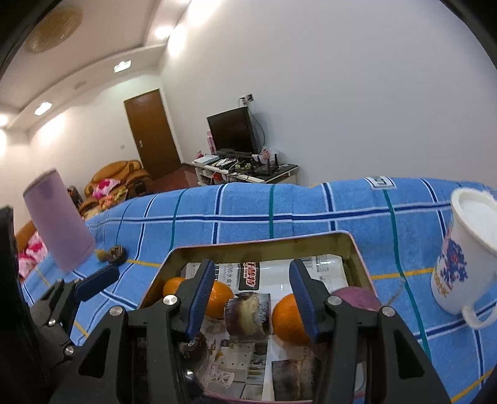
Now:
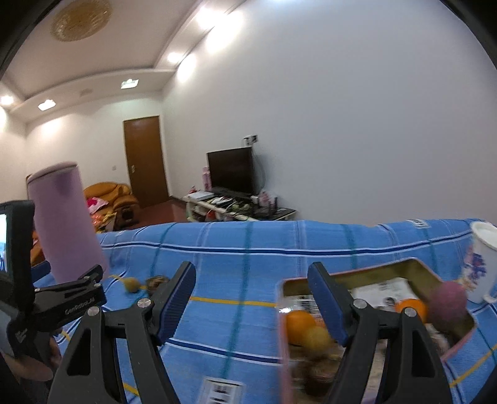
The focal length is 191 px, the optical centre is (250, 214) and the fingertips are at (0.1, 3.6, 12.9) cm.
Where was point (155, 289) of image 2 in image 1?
[111, 256]
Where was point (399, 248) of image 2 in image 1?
[337, 215]
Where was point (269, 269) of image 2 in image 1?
[189, 234]
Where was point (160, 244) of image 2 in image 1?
[122, 219]
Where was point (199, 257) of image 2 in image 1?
[143, 226]
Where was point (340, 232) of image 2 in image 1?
[264, 195]
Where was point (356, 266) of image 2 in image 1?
[271, 235]
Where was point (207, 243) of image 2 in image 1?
[149, 214]
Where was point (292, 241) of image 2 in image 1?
[212, 206]
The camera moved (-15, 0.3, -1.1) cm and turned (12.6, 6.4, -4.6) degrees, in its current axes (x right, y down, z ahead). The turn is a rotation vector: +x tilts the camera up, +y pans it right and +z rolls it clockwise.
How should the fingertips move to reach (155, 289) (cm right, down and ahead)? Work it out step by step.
In image 1: (111, 256)
Lens distortion: too large to triangulate
Depth ≈ 22.7 cm
Right of the camera ≈ -13.2 cm
Down from the camera ≈ 10.4 cm
From the fingertips = (right, down, depth) − fingertips = (-13.2, 10.4, 22.7) − (0.1, 3.6, 12.9) = (-13.3, 6.8, 9.8) cm
Between the fingers? no
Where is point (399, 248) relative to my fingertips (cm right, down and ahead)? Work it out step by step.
In image 1: (337, 215)
Lens distortion: too large to triangulate
Depth ≈ 22.2 cm
Right of the camera ≈ 22.7 cm
Down from the camera ≈ 5.2 cm
From the fingertips = (right, down, depth) − fingertips = (22.7, 5.2, 22.2) − (0.1, 3.6, 12.9) = (22.6, 1.6, 9.3) cm
Between the fingers? no
